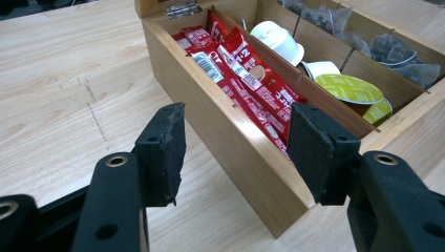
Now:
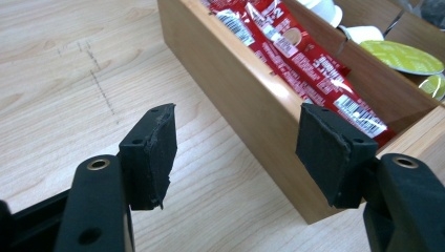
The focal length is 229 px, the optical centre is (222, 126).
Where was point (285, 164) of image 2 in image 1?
[251, 183]
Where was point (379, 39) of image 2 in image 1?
[335, 72]
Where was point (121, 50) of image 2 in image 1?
[115, 84]
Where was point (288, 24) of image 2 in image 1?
[253, 62]
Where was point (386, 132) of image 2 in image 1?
hidden
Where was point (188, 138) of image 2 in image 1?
hidden
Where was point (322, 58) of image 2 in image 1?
[283, 90]
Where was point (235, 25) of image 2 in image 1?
[207, 65]
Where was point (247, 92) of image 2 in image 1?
[216, 121]
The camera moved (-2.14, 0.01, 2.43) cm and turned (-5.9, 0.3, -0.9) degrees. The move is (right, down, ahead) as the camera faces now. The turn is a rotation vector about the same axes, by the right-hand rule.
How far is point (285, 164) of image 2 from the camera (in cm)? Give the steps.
Match in image 1: (251, 183)
Lens distortion: small
Corrected for the turn = (251, 183) rotated by (5.9, -0.3, 0.9) degrees = (249, 159)
Disparity in x = 249 - 285 = -36 px
Pixels from centre = 249 - 222 = 27 px
Depth = (focal length × move right - pixels from centre × move ahead) / disparity = (229 × (-2.14) - 27 × 2.43) / (-36) = (-490.06 - 65.61) / (-36) = -555.67 / (-36) = 15.4 cm
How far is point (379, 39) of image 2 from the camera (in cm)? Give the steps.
Match in image 1: (335, 72)
Lens distortion: small
Corrected for the turn = (335, 72) rotated by (5.9, -0.3, 0.9) degrees = (338, 48)
Disparity in x = 338 - 379 = -41 px
Pixels from centre = 338 - 222 = 116 px
Depth = (focal length × move right - pixels from centre × move ahead) / disparity = (229 × (-2.14) - 116 × 2.43) / (-41) = (-490.06 - 281.88) / (-41) = -771.94 / (-41) = 18.8 cm
